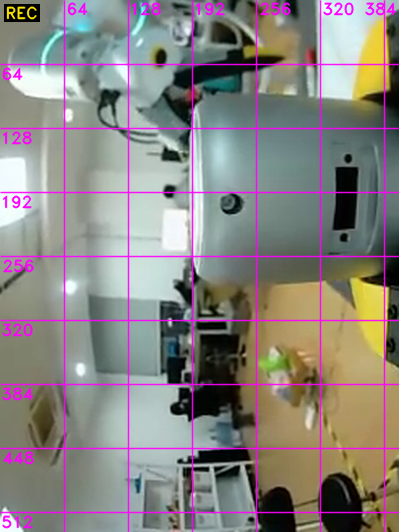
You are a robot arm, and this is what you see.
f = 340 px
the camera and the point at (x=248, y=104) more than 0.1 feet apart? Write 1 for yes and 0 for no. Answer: 1
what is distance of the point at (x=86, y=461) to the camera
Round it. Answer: around 14 feet
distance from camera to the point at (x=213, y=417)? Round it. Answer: around 17 feet
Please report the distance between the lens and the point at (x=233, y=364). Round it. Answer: around 18 feet
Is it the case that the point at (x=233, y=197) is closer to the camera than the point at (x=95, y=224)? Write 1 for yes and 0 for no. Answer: 1
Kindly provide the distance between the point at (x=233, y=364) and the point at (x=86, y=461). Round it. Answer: around 9 feet
